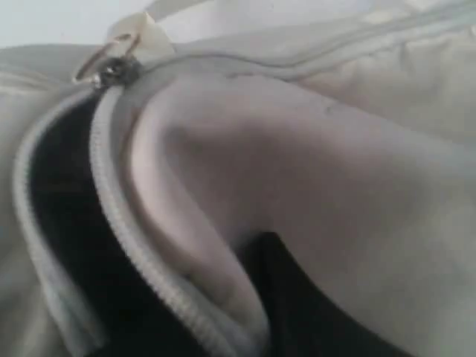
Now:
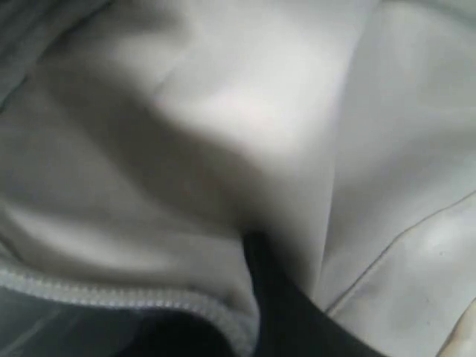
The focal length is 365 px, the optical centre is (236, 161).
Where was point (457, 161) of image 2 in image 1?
out of view
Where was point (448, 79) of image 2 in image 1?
out of view
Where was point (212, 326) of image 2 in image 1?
on the gripper
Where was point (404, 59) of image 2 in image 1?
out of view
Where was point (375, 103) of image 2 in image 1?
out of view
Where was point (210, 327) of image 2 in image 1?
on the gripper
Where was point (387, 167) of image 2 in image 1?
out of view
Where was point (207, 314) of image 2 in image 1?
on the gripper
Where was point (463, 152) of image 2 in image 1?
out of view
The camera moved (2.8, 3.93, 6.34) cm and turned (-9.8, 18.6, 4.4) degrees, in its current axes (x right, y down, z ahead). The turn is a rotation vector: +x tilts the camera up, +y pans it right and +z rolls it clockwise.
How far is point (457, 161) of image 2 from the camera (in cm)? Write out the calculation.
In image 1: out of view, so can't triangulate
Depth by eye ≈ 15.0 cm
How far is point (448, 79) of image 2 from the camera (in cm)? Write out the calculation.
In image 1: out of view, so can't triangulate
Depth by eye ≈ 14.7 cm
